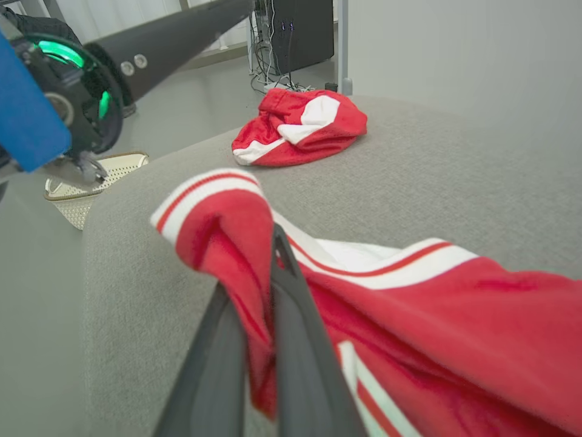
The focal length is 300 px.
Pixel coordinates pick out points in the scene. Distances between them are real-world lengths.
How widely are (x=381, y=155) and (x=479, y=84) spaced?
47.1 centimetres

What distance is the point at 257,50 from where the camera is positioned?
6.801 feet

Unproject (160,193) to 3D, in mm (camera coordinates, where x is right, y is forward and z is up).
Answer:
(-141, 311, 28)

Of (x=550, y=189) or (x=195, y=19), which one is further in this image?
(x=550, y=189)

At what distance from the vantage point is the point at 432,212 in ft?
0.816

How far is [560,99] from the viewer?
52.7cm

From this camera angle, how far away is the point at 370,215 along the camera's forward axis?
9.89 inches

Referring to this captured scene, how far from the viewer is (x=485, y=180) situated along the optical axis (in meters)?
0.285

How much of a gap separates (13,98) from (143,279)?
0.566 feet

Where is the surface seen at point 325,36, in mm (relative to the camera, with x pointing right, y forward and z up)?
(233, 1990, 1219)

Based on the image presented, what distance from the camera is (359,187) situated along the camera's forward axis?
0.929 ft

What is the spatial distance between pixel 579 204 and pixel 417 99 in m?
0.608

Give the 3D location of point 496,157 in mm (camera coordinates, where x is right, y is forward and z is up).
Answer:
(213, 322, 64)

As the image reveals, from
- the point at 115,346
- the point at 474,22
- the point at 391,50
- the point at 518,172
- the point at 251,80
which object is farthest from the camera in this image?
the point at 251,80

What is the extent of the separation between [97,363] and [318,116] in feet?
1.006

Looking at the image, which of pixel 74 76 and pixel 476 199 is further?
pixel 476 199

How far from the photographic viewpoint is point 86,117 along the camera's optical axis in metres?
0.101

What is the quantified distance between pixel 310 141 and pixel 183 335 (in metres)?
0.225

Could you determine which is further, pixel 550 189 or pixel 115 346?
pixel 550 189

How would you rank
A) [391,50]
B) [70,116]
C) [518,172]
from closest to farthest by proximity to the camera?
[70,116] < [518,172] < [391,50]

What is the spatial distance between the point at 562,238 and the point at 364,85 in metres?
0.831

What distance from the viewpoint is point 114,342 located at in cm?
18.5

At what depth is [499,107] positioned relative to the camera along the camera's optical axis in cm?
62.0
